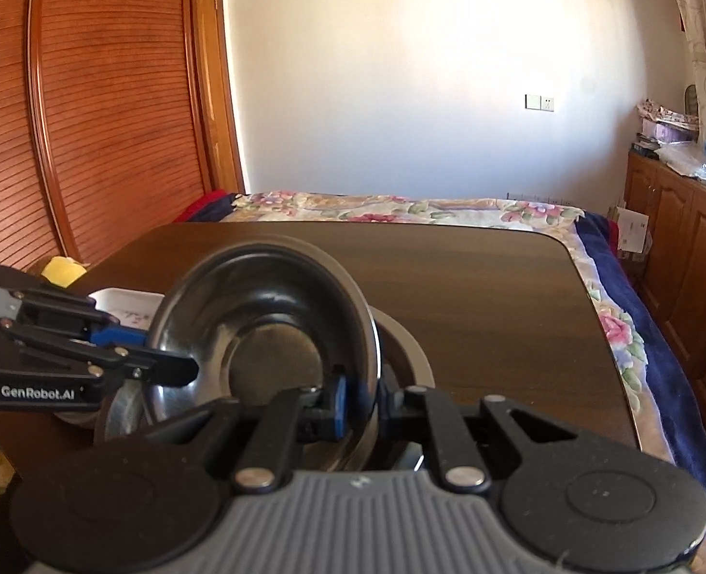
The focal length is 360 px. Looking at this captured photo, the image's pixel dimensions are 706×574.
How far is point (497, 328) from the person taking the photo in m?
0.266

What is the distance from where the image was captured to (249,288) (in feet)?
0.580

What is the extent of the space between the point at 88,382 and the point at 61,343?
0.023m

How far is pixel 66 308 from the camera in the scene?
0.156 m

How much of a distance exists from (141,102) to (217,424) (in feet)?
4.251

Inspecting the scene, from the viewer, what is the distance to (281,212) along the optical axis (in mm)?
1362

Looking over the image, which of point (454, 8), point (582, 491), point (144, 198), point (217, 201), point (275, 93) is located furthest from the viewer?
point (275, 93)

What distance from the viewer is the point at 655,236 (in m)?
1.269

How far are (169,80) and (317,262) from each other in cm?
134.3

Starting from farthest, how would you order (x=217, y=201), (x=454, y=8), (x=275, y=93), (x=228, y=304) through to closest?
(x=275, y=93) → (x=454, y=8) → (x=217, y=201) → (x=228, y=304)

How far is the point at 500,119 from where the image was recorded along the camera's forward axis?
1721mm

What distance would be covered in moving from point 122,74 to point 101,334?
1.152 meters

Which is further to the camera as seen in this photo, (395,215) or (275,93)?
(275,93)

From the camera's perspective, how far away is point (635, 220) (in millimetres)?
1406

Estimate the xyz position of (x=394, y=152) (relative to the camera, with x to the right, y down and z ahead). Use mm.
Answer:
(247, -802, 2019)

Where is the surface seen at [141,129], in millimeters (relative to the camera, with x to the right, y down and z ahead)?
(-727, -535, 976)

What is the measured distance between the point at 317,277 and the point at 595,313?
0.257 meters

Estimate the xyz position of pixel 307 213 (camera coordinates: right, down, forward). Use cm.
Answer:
(-17.8, -28.8, 137.4)

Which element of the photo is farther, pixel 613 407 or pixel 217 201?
pixel 217 201

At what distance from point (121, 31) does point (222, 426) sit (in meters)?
1.328

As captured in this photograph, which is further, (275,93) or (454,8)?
(275,93)

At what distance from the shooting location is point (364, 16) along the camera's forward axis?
1.644 metres

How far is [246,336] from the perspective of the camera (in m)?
0.185
